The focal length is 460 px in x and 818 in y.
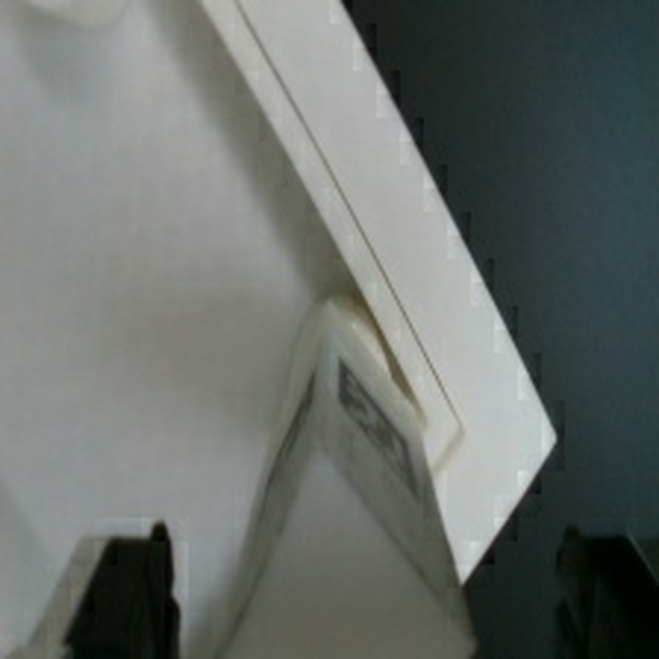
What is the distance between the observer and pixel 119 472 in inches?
6.53

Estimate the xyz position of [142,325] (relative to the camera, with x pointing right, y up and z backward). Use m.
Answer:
(-0.066, 0.000, -0.160)

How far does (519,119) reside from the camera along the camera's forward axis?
159 mm

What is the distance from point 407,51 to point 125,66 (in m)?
0.092

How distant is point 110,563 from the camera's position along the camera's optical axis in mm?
76

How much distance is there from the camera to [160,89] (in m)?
0.152

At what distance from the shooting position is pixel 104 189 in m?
0.155

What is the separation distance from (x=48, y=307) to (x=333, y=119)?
0.346ft

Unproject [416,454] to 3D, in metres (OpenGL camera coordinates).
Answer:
(0.019, -0.017, -0.109)

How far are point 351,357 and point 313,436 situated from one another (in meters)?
0.034

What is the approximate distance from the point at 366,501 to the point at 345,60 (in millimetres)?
78

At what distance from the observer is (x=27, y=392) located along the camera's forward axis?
16.2 centimetres

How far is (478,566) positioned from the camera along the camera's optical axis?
17.6 centimetres

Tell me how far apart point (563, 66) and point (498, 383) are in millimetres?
68

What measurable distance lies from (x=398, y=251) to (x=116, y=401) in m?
0.103

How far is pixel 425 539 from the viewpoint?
86mm

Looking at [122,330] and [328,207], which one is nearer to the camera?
[328,207]

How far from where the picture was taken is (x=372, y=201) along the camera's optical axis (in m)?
0.132

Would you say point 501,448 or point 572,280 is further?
point 572,280

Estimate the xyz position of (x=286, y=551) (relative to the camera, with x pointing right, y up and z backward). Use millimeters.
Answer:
(-8, -21, -75)

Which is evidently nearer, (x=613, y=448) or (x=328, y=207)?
(x=328, y=207)
